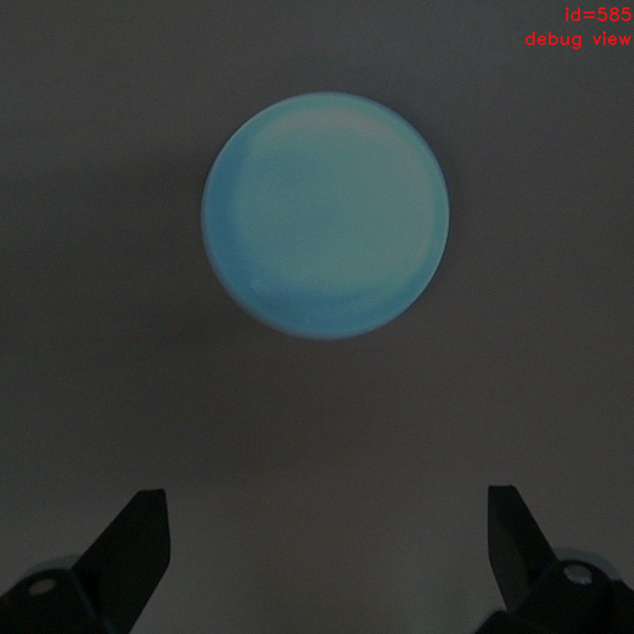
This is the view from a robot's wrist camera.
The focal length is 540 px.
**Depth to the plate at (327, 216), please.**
Somewhere near 425 mm.

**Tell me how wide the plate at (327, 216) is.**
Something like 189 mm.

